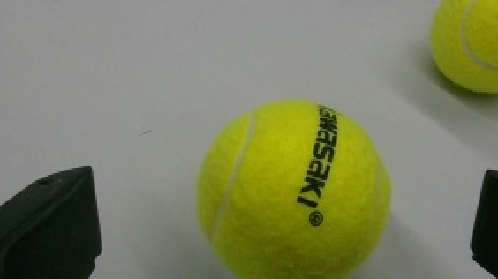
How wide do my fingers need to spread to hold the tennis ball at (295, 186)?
5.8 centimetres
